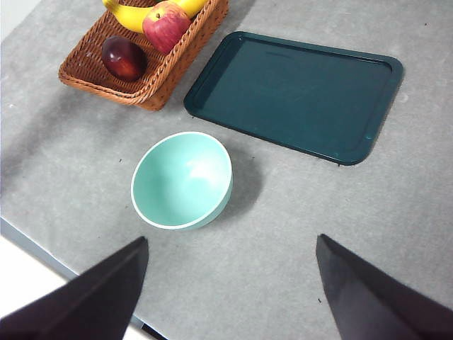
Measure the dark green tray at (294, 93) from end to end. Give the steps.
Real size ≈ 27.5 cm
Opposite edges: (208, 59), (386, 118)
Size in pixels = √((386 − 208)² + (118 − 59)²) = 188 px
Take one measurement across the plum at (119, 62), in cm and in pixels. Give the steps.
Real size ≈ 6.0 cm
Opposite edges: (112, 75), (133, 42)
Size in pixels = √((133 − 112)² + (75 − 42)²) = 39 px
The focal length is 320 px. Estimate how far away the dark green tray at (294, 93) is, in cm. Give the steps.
Distance = focal length × real size ÷ size in pixels = 320 × 27.5 ÷ 188 = 46.8 cm
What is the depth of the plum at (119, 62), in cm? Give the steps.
Distance = focal length × real size ÷ size in pixels = 320 × 6.0 ÷ 39 = 49.2 cm
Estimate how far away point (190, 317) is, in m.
0.34
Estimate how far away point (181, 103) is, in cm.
48.6
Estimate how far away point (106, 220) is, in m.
0.42
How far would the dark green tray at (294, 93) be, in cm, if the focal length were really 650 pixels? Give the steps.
Distance = focal length × real size ÷ size in pixels = 650 × 27.5 ÷ 188 = 95.1 cm
